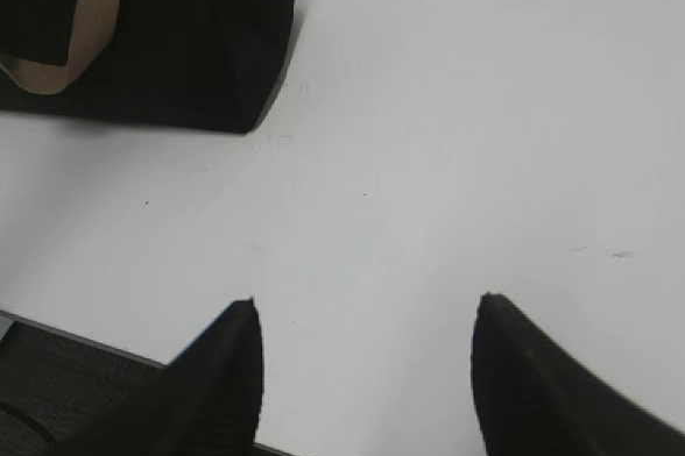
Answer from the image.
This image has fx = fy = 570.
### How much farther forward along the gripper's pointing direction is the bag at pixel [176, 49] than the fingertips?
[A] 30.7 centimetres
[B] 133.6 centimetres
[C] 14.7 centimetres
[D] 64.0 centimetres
[A]

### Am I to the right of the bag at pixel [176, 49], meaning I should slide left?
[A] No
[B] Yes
[B]

